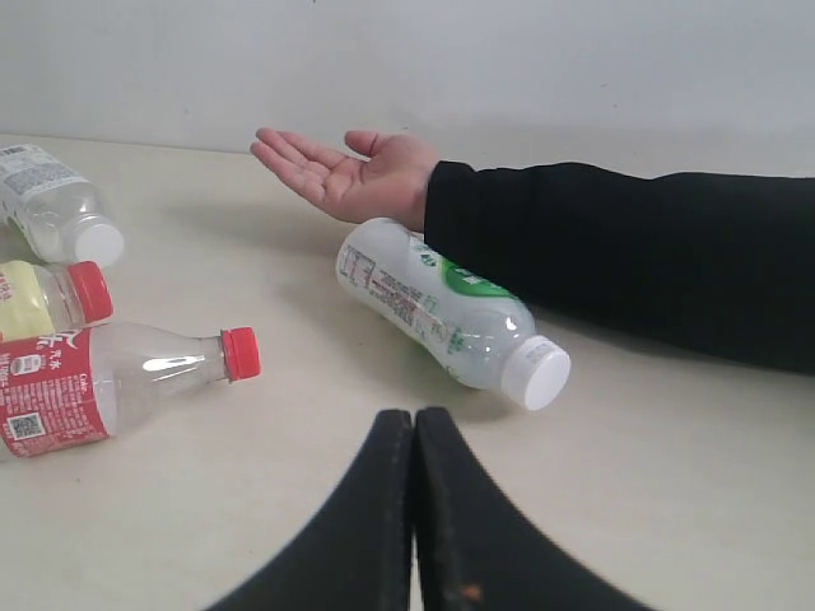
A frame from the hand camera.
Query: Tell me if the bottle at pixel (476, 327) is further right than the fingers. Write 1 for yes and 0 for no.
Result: 1
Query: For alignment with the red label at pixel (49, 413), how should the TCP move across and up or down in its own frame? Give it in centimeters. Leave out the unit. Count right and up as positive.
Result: -17.8, -9.9
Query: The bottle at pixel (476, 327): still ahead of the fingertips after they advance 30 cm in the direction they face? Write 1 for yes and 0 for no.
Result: 0
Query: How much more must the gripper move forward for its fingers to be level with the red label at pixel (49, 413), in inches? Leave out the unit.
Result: 6.9
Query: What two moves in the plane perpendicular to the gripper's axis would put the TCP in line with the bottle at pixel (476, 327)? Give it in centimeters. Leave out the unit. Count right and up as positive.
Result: 4.2, -7.4
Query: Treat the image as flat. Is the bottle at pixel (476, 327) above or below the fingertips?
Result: above
